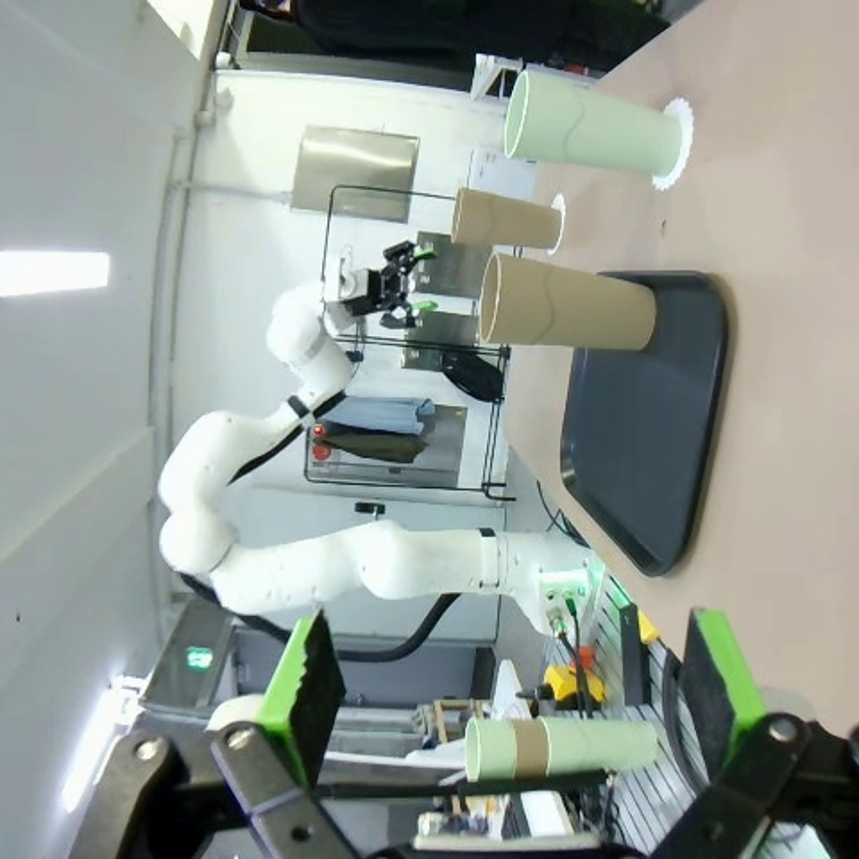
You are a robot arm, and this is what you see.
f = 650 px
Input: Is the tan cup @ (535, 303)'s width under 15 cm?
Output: Yes.
